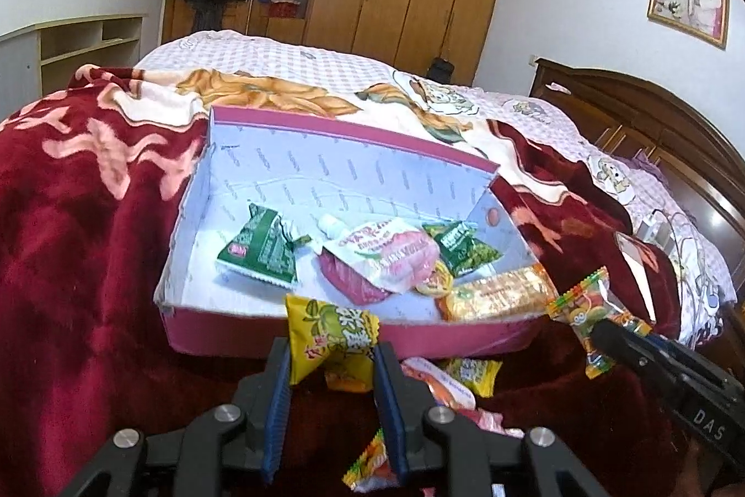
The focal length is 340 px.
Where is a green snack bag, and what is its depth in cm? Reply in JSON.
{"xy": [262, 250], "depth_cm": 22.4}
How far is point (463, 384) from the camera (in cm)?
19.9
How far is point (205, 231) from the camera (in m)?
0.26
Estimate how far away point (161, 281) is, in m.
0.16
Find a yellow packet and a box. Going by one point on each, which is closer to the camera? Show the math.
Yellow packet: pixel (338, 337), depth ≈ 11.3 cm
Box: pixel (305, 168), depth ≈ 29.1 cm
Comparison: 11.3 < 29.1
Answer: yellow packet
